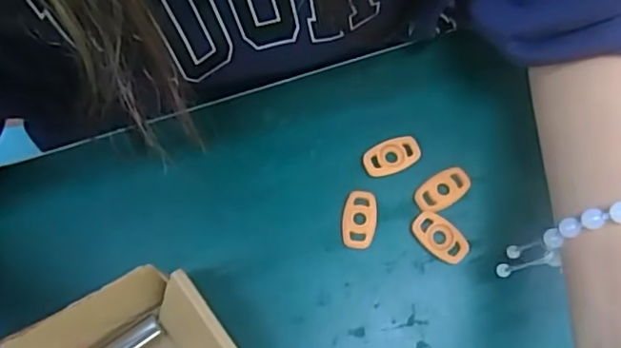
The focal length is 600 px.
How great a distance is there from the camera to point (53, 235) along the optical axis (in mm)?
333

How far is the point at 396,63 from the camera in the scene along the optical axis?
35.7 cm

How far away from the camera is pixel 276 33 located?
0.339 metres

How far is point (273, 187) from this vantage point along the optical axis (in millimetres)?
344

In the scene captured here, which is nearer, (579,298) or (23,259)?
(579,298)

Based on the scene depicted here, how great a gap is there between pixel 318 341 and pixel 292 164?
0.332ft

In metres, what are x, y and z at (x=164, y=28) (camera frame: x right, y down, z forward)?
(-0.077, -0.077, 0.313)

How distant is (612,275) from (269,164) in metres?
0.193

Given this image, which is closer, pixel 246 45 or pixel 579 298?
pixel 579 298

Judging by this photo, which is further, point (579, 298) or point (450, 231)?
point (450, 231)

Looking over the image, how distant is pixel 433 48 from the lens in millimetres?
356

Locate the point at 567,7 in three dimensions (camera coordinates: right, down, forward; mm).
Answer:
(116, -76, 270)

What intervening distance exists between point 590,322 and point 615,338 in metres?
0.016

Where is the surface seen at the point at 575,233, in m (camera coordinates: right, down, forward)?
(0.106, 0.024, 0.238)

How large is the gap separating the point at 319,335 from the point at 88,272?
13.2cm

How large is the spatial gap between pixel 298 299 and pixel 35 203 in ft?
0.517

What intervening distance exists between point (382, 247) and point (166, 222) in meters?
0.123

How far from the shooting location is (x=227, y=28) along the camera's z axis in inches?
13.05

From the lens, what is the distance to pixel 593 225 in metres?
0.231

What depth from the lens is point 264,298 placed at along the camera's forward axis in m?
0.329

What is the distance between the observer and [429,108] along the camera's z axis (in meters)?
0.352
